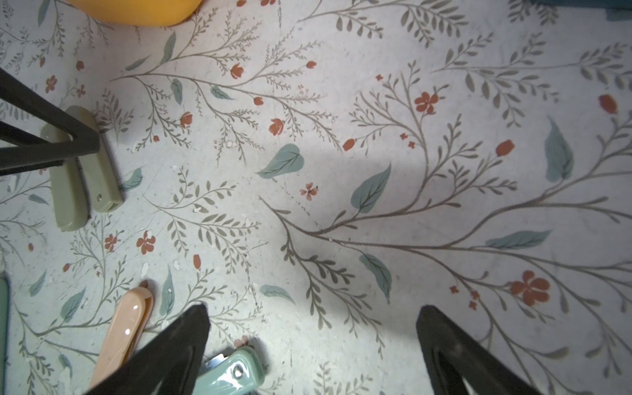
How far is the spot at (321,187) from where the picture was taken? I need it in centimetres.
About 14.4 cm from the camera.
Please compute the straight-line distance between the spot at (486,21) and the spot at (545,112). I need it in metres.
That's roughly 0.061 m.
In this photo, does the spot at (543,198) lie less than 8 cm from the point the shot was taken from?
No.
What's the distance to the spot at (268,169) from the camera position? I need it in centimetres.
It's roughly 15.4 cm from the lens.
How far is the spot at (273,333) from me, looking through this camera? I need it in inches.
5.5 in or so.
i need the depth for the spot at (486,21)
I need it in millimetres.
133 mm, roughly.
